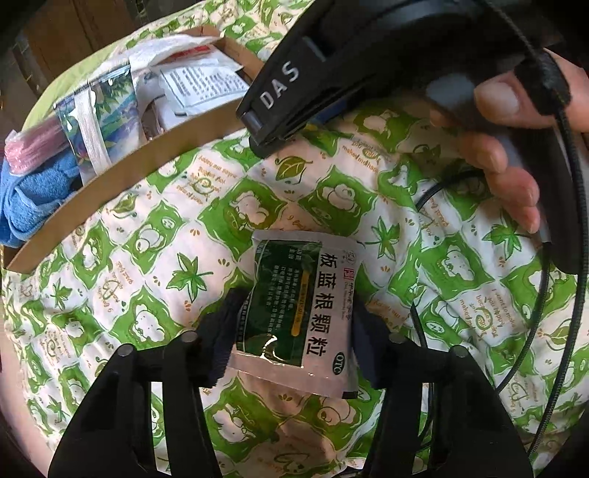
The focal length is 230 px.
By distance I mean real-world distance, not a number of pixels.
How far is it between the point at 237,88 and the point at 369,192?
0.12 m

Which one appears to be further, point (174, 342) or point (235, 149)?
point (235, 149)

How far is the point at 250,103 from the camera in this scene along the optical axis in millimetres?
65

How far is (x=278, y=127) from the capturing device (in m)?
0.07

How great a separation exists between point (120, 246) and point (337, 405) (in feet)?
0.54

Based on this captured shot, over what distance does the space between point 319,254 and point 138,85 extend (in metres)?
0.20

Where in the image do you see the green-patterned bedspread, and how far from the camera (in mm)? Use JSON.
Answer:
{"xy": [147, 279], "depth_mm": 114}

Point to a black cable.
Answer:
(533,331)

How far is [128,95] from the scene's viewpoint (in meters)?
0.10

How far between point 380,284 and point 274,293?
0.06 metres

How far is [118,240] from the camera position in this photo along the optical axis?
12.3 cm

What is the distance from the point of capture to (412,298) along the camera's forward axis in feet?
0.38

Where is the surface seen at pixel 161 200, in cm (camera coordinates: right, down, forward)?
(-8.7, -2.7, 13.3)

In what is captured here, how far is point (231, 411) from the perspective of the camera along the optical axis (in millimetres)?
91

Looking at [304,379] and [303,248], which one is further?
[303,248]

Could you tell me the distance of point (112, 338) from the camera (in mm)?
98

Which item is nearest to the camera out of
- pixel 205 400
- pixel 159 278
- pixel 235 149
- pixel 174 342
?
pixel 174 342

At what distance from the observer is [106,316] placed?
10.2cm

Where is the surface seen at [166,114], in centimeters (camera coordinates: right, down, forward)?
(-10.1, -10.1, 14.1)
